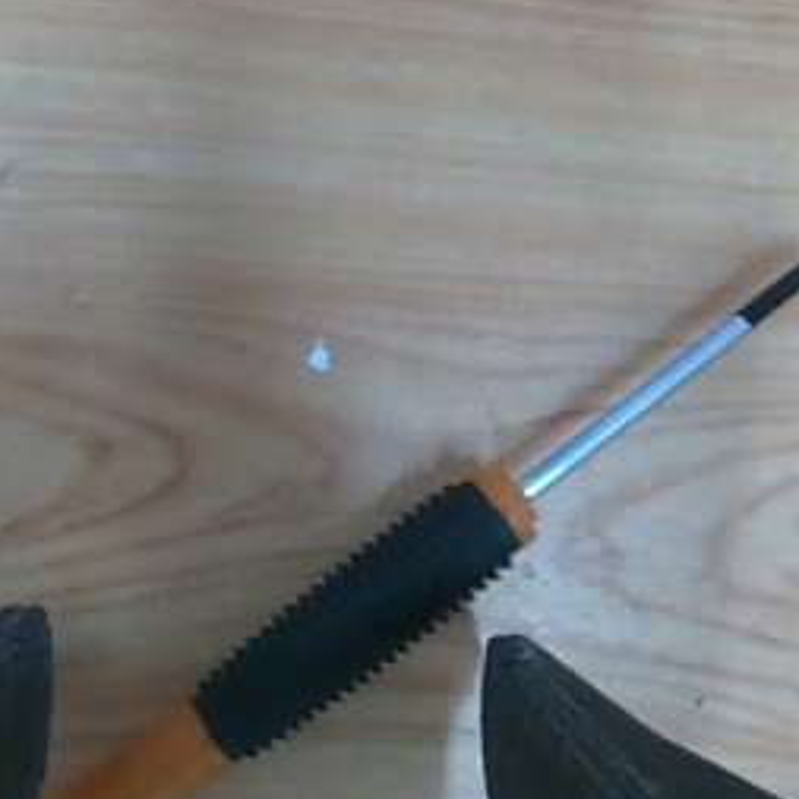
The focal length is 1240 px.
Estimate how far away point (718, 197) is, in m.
0.152
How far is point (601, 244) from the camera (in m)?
0.151
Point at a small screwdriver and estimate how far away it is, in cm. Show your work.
Pixel: (459, 535)
Opposite edges: (386, 532), (449, 615)
Size in pixels = √((449 − 386)² + (615 − 532)²) = 104 px
True size ≈ 1.3 cm
Distance = focal length × true size / size in pixels = 1240 × 1.3 / 104 = 15.5 cm
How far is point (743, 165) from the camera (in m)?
0.152
